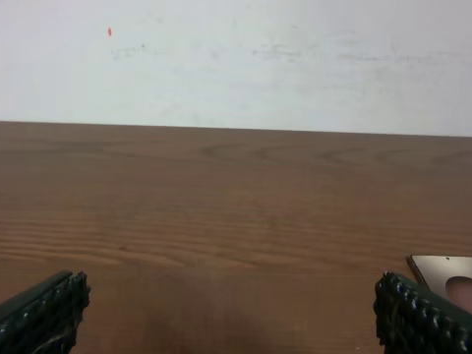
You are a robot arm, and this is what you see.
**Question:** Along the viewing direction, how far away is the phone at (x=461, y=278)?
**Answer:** ~31.9 cm

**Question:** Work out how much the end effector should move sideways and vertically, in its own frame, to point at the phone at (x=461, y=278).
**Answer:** right by 23.2 cm / down by 16.0 cm

